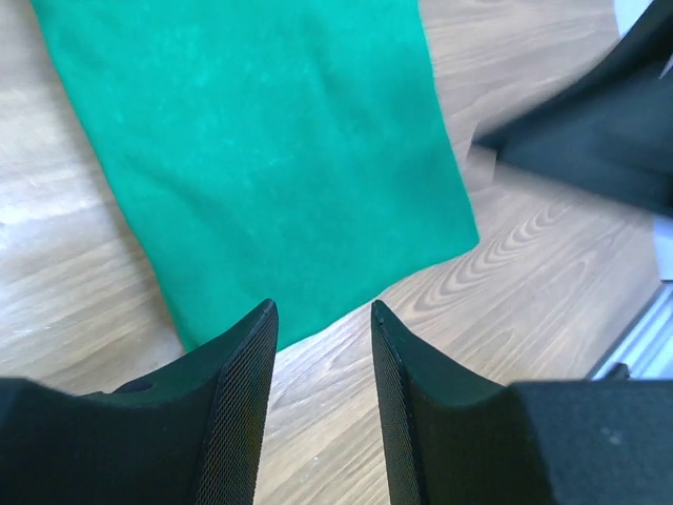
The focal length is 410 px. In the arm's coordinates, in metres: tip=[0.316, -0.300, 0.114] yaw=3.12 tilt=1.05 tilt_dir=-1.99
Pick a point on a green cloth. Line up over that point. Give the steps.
Green cloth: at (267, 136)
Going straight down, the gripper lands at: (233, 299)
Offset right in the image ≈ 0.017 m
Offset up in the image ≈ 0.093 m
Image right, in the arm's axes = (cos(yaw), sin(yaw)) = (cos(3.12), sin(3.12)) = (-1.000, 0.022)
Image up, in the arm's axes = (-sin(yaw), cos(yaw)) = (-0.022, -1.000)
Move = offset right × image right + offset up × image up = 0.017 × (-1.000, 0.022) + 0.093 × (-0.022, -1.000) = (-0.019, -0.093) m
Goal = tip + move = (0.316, -0.300) + (-0.019, -0.093) = (0.297, -0.393) m
Distance to move = √((-0.019)² + (-0.093)²) = 0.095 m
Lined up to begin with (within 0.02 m)? 0.095 ≥ 0.02, so no
